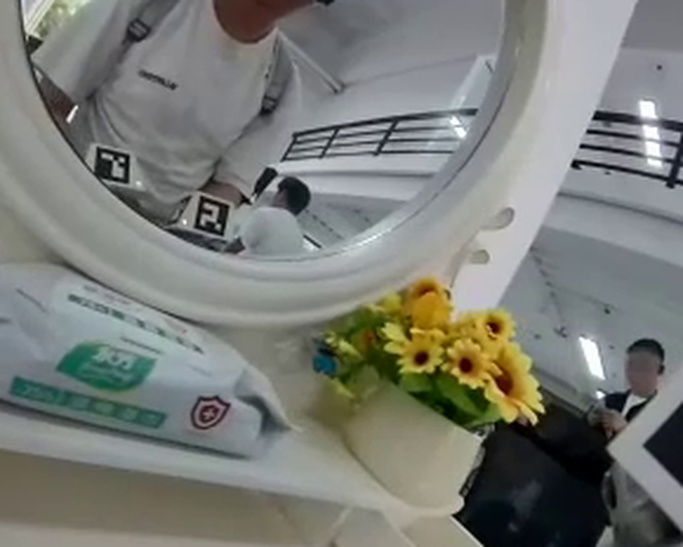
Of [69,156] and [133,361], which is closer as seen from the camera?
[133,361]

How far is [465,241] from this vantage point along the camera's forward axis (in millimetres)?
400

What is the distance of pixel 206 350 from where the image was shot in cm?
20.3

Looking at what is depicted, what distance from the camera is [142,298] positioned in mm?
218

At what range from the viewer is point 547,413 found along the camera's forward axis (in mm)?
1176

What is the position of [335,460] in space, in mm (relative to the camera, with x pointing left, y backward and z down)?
(2, -262, 151)

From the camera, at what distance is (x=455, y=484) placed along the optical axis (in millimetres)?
276

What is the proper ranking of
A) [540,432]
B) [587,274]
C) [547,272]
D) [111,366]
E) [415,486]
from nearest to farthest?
1. [111,366]
2. [415,486]
3. [540,432]
4. [587,274]
5. [547,272]

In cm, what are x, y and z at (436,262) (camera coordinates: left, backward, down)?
(-9.8, -37.7, -1.3)

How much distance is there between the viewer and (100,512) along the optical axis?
16.7cm

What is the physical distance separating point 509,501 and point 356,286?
119.2 centimetres

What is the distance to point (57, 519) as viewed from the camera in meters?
0.140

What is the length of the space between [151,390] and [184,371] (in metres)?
0.019

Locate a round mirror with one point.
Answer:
(264, 17)

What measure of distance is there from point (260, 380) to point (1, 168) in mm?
194

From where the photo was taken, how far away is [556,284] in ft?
11.958

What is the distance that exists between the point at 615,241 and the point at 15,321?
9.570 feet

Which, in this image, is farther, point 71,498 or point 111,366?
point 71,498
